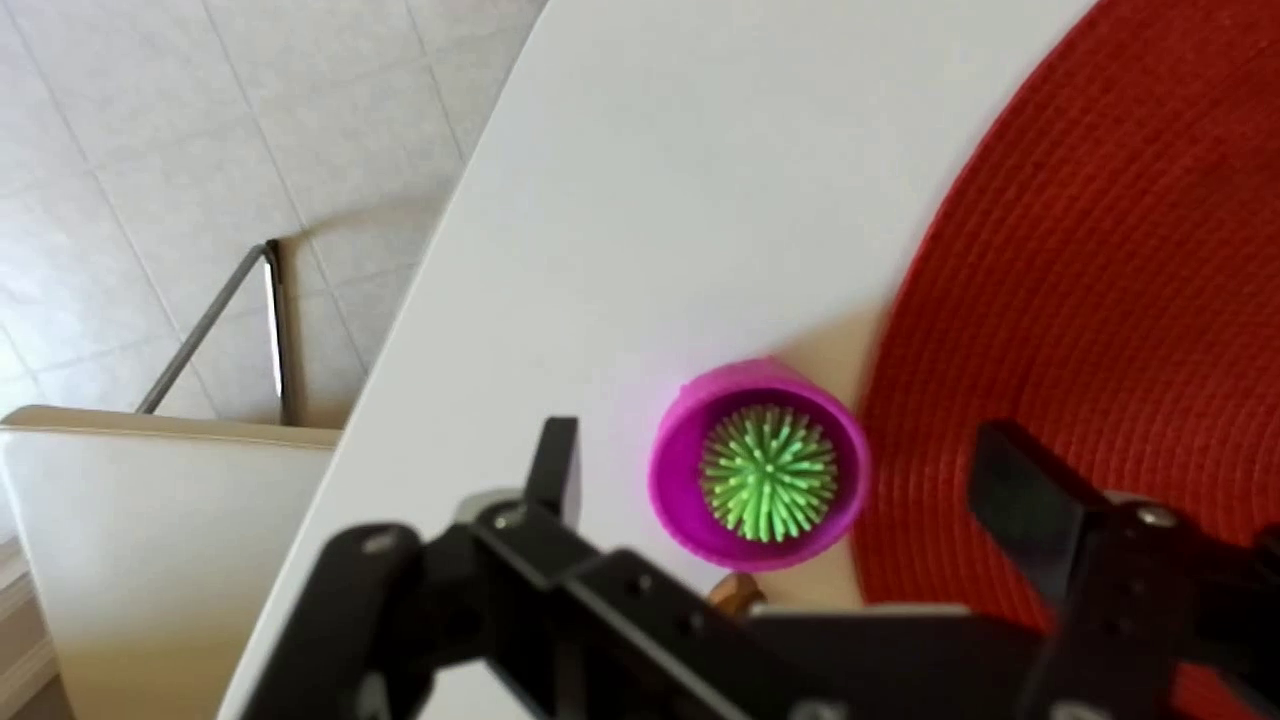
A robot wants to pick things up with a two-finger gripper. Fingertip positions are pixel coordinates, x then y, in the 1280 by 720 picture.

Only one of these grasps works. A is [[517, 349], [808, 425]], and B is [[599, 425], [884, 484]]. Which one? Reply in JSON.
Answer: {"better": "B", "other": "finger_hits_object"}

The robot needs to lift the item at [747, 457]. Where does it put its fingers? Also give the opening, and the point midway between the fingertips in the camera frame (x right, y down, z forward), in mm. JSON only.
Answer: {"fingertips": [[615, 463], [889, 410]], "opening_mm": 81, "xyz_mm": [32, 22, 215]}

